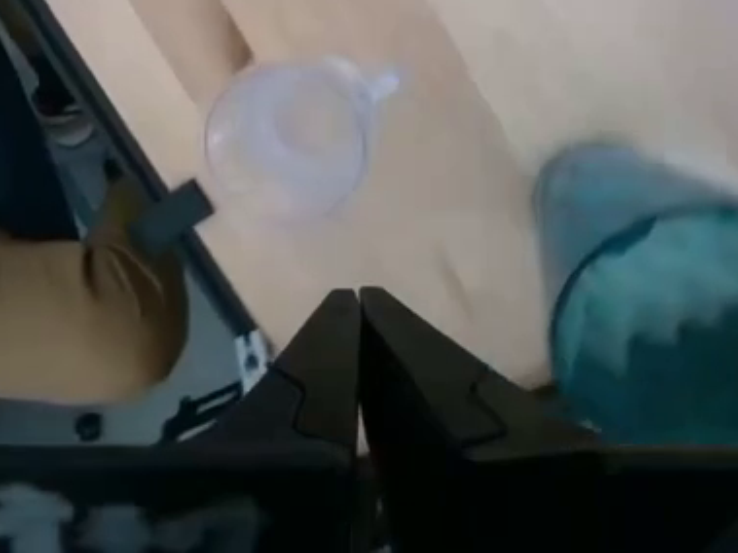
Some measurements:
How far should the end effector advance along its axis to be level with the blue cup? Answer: about 7.1 cm
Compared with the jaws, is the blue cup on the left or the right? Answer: right
